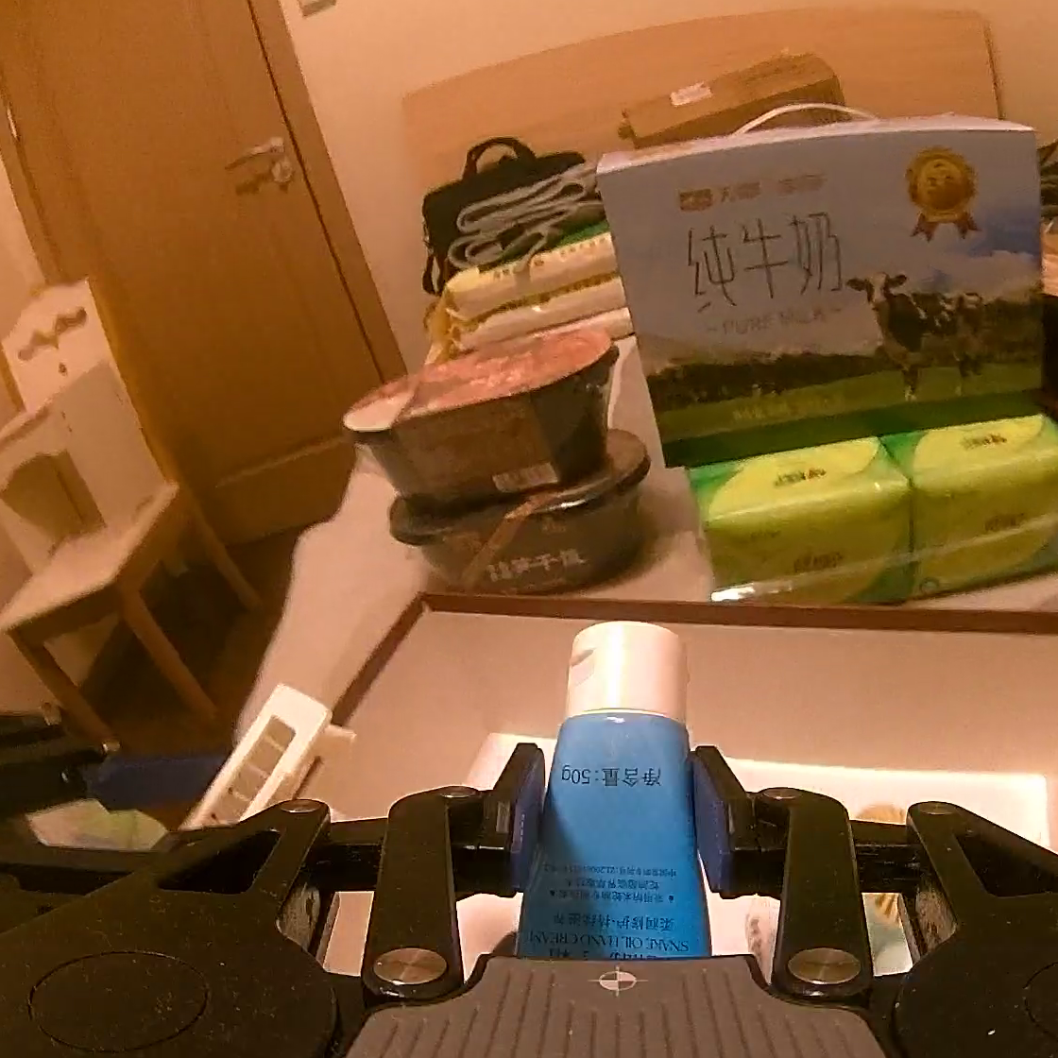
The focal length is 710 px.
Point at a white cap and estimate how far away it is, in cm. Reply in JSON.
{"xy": [625, 666], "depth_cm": 14.3}
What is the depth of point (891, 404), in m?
0.43
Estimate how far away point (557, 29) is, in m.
1.14
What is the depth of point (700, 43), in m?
1.12
